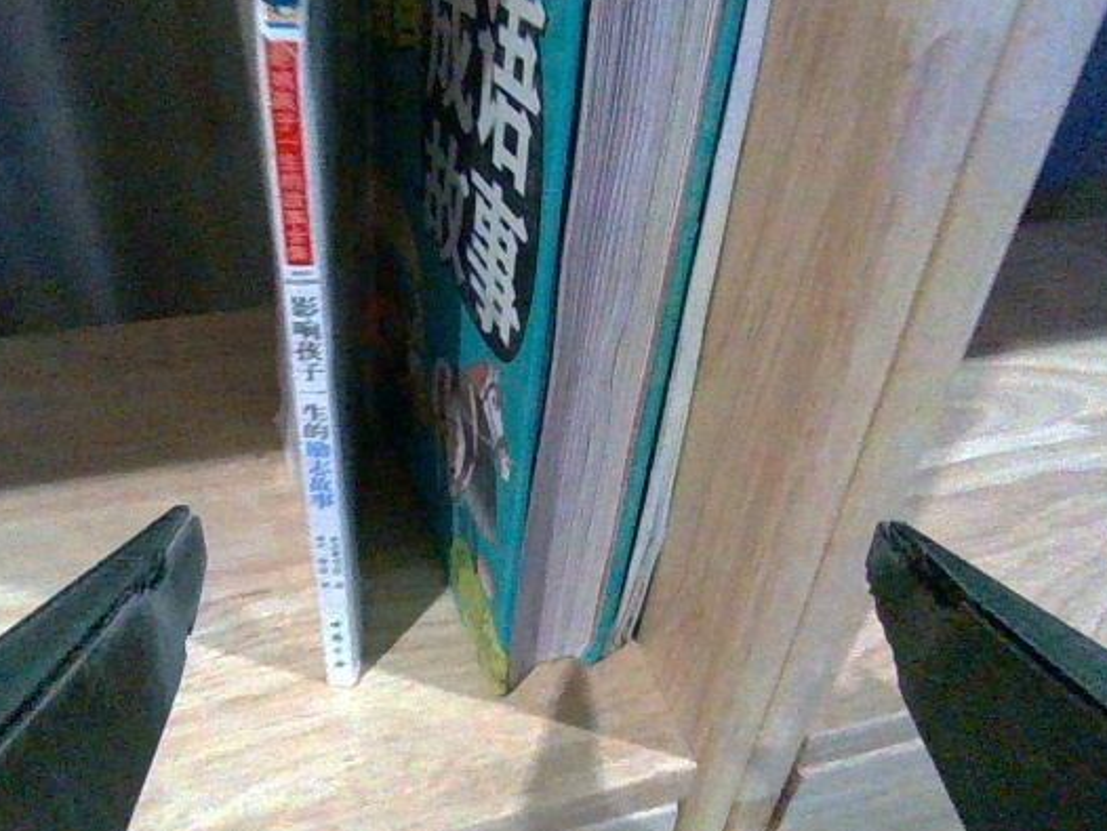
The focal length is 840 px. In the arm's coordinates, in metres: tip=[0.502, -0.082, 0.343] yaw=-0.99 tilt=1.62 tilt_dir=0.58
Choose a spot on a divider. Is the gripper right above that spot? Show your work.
Divider: pixel (840, 381)
Going straight down, the gripper lands: below the picture
Offset right in the picture: about 0.068 m
Offset up in the picture: about 0.067 m
Picture right, in the arm's axes = (cos(yaw), sin(yaw)) = (cos(-0.99), sin(-0.99)) = (0.549, -0.836)
Picture up, in the arm's axes = (-sin(yaw), cos(yaw)) = (0.836, 0.549)
Move = offset right * picture right + offset up * picture up = 0.068 * (0.549, -0.836) + 0.067 * (0.836, 0.549) = (0.093, -0.020) m
New position = tip + move = (0.502, -0.082) + (0.093, -0.020) = (0.595, -0.102) m
Distance to move = sqrt(0.093^2 + (-0.020)^2) = 0.095 m
Lined up (within 0.02 m)? 0.095 >= 0.02, so no
